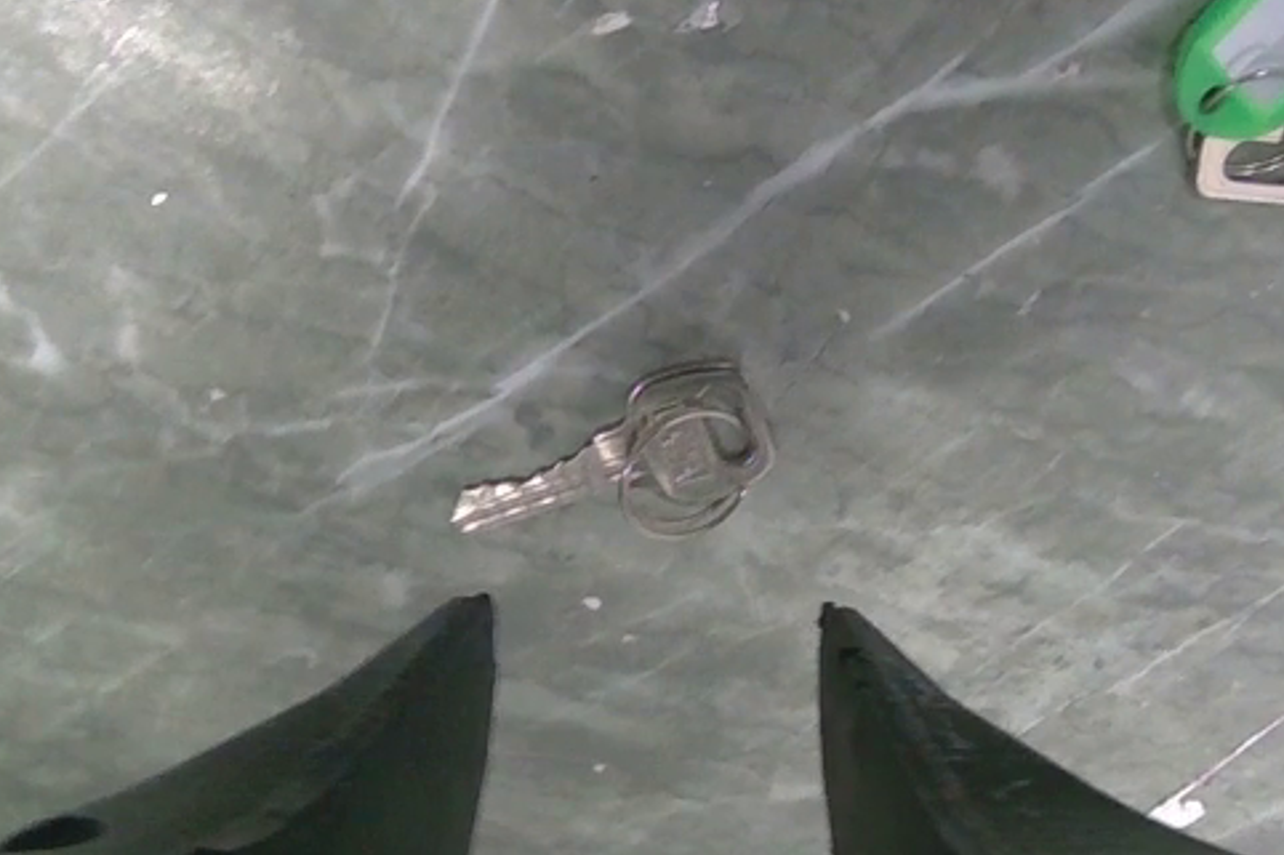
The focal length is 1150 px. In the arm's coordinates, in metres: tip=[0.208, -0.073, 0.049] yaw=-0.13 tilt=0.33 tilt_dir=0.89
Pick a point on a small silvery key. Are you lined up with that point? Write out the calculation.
Small silvery key: at (683, 454)
Where the gripper would land: (616, 444)
Offset right in the image ≈ 0.010 m
Offset up in the image ≈ -0.003 m
Image right, in the arm's axes = (cos(yaw), sin(yaw)) = (cos(-0.13), sin(-0.13)) = (0.992, -0.130)
Image up, in the arm's axes = (-sin(yaw), cos(yaw)) = (0.130, 0.992)
Move = offset right × image right + offset up × image up = 0.010 × (0.992, -0.130) + (-0.003) × (0.130, 0.992) = (0.010, -0.004) m
Goal = tip + move = (0.208, -0.073) + (0.010, -0.004) = (0.218, -0.077) m
Length of the move = √(0.010² + (-0.004)²) = 0.011 m
Lined up (within 0.02 m)? 0.011 < 0.02, so yes
